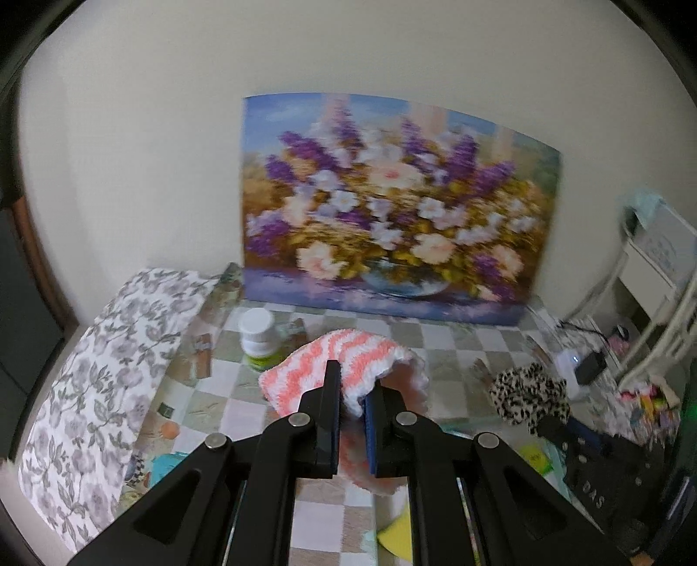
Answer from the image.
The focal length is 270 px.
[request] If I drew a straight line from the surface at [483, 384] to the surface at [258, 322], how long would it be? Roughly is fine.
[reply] 38 cm
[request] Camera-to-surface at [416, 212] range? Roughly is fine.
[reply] 43 cm
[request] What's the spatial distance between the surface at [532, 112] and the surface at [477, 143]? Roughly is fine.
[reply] 16 cm
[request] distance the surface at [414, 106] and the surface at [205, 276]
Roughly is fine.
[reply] 57 cm
